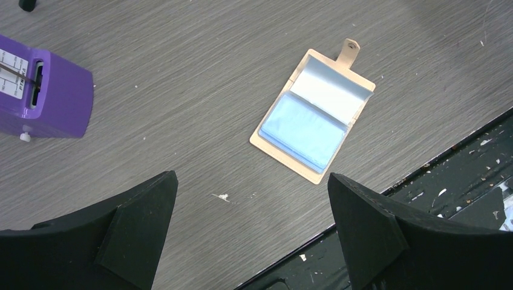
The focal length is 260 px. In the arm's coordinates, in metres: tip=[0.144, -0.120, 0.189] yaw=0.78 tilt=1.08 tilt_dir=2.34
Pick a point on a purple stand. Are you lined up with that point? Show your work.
Purple stand: at (52, 117)
Going straight down, the gripper lands at: (249, 190)
Error right in the image ≈ -0.220 m
Error up in the image ≈ 0.077 m
Image right, in the arm's axes = (cos(yaw), sin(yaw)) = (cos(0.78), sin(0.78)) = (0.711, 0.703)
Image up, in the arm's axes = (-sin(yaw), cos(yaw)) = (-0.703, 0.711)
Move = error right · image right + error up · image up = -0.220 · (0.711, 0.703) + 0.077 · (-0.703, 0.711) = (-0.211, -0.100) m
New position = tip + move = (0.144, -0.120) + (-0.211, -0.100) = (-0.067, -0.220) m
Length of the move = √((-0.211)² + (-0.100)²) = 0.233 m
Lined up (within 0.02 m)? 0.233 ≥ 0.02, so no
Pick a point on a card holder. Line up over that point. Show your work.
Card holder: at (302, 131)
Going straight down, the gripper lands at: (249, 190)
Error right in the image ≈ 0.065 m
Error up in the image ≈ 0.073 m
Image right, in the arm's axes = (cos(yaw), sin(yaw)) = (cos(0.78), sin(0.78)) = (0.711, 0.703)
Image up, in the arm's axes = (-sin(yaw), cos(yaw)) = (-0.703, 0.711)
Move = error right · image right + error up · image up = 0.065 · (0.711, 0.703) + 0.073 · (-0.703, 0.711) = (-0.005, 0.098) m
New position = tip + move = (0.144, -0.120) + (-0.005, 0.098) = (0.139, -0.022) m
Length of the move = √((-0.005)² + 0.098²) = 0.098 m
Already lined up (within 0.02 m)? 0.098 ≥ 0.02, so no
